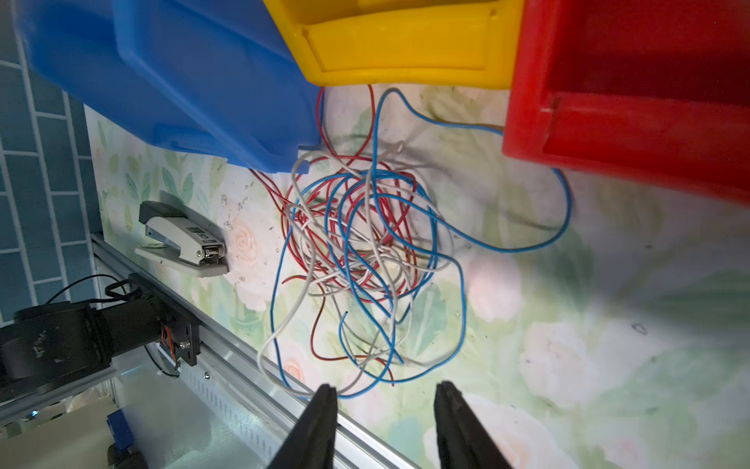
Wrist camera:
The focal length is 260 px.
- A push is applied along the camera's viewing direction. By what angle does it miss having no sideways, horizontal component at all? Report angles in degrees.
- around 32 degrees
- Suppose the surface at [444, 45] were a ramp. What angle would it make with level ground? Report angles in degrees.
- around 38 degrees
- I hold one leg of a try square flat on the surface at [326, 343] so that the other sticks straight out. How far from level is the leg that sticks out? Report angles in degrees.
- around 90 degrees
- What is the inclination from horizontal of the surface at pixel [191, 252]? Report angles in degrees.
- around 3 degrees
